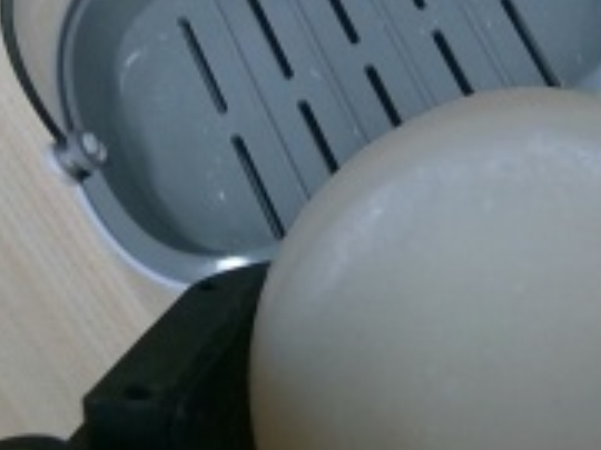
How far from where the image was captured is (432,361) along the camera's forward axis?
0.073 metres

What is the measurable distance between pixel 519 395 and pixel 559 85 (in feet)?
0.434

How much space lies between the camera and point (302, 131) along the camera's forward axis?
0.195 meters

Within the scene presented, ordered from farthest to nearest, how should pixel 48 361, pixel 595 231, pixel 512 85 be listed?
1. pixel 48 361
2. pixel 512 85
3. pixel 595 231

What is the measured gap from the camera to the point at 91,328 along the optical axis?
21.7 cm

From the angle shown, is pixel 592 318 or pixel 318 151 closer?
pixel 592 318

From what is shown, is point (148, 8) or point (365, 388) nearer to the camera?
point (365, 388)

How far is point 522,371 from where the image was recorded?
0.233 ft

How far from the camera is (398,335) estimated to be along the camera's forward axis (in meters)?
0.074

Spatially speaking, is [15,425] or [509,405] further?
[15,425]

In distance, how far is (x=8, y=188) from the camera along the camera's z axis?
218mm

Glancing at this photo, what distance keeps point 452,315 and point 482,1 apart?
0.135 meters

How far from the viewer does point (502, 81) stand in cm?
18.5

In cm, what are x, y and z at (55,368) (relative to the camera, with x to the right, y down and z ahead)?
(-6.7, 4.1, 22.0)

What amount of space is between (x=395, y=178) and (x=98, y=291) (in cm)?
15.8

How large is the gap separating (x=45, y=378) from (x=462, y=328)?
0.176 metres

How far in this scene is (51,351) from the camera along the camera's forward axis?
0.220m

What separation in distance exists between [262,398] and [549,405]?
1.25 inches

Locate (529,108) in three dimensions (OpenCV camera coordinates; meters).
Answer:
(0.024, -0.012, 0.074)

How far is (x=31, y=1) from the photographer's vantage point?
0.691ft

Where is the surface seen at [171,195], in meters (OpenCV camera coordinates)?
(-0.032, -0.008, 0.203)

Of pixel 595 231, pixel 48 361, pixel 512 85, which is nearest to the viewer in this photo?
pixel 595 231

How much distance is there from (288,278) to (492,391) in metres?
0.025
